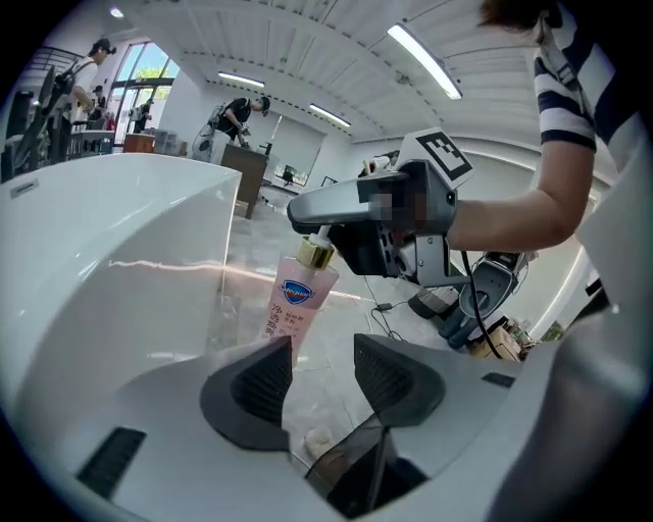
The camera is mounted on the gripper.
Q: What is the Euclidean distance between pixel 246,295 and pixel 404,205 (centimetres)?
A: 82.2 cm.
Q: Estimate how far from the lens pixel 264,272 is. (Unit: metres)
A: 0.965 m.
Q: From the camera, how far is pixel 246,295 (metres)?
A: 0.751 m.
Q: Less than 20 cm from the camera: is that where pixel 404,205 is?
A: Yes.
